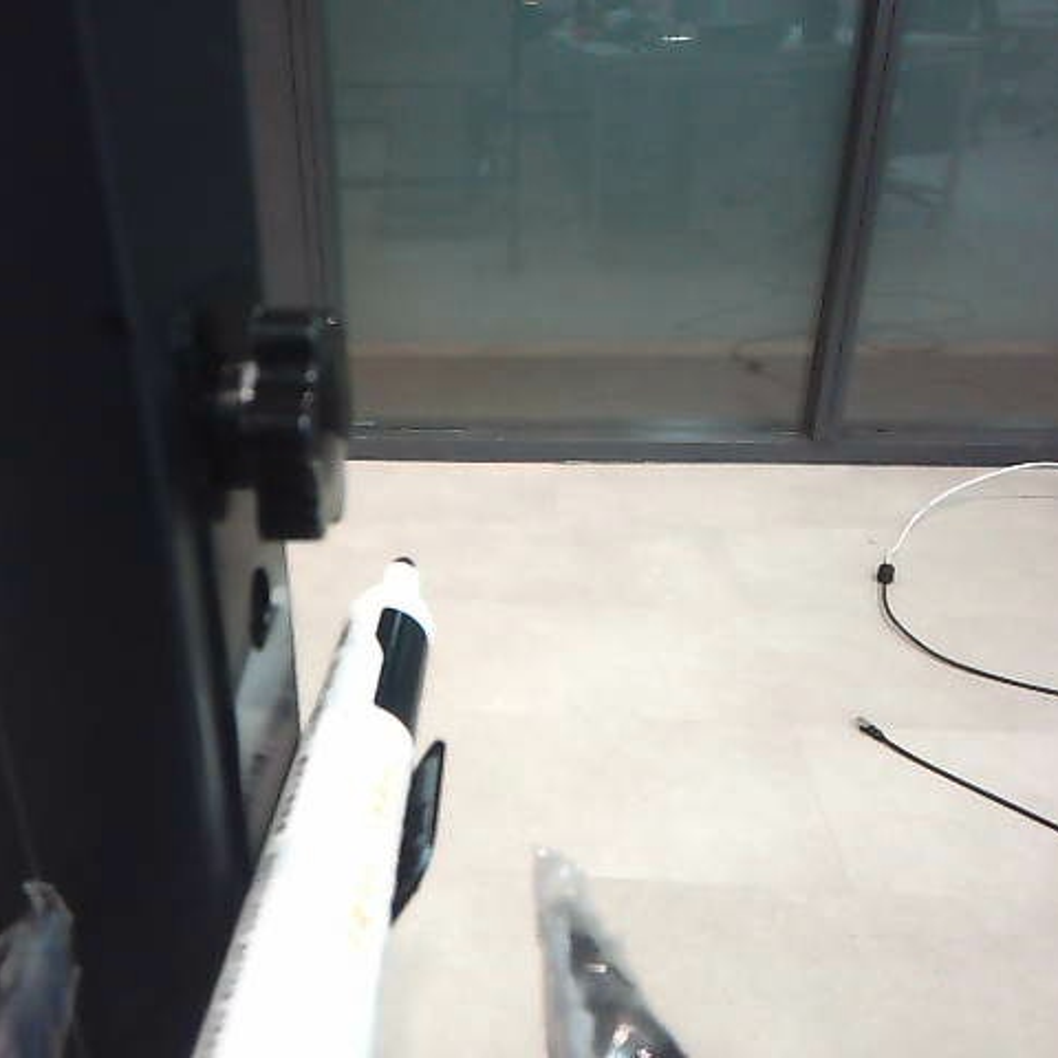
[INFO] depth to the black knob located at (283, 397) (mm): 92
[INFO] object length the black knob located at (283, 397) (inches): 0.9
